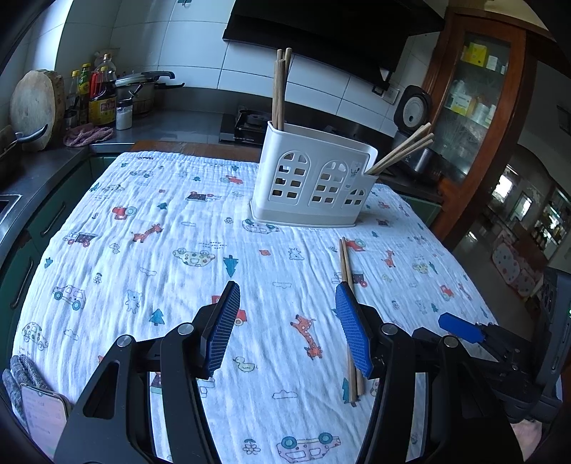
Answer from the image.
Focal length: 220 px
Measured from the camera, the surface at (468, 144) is 85 centimeters away.
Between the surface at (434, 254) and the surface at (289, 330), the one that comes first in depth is the surface at (289, 330).
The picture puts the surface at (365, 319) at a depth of 8 centimeters.
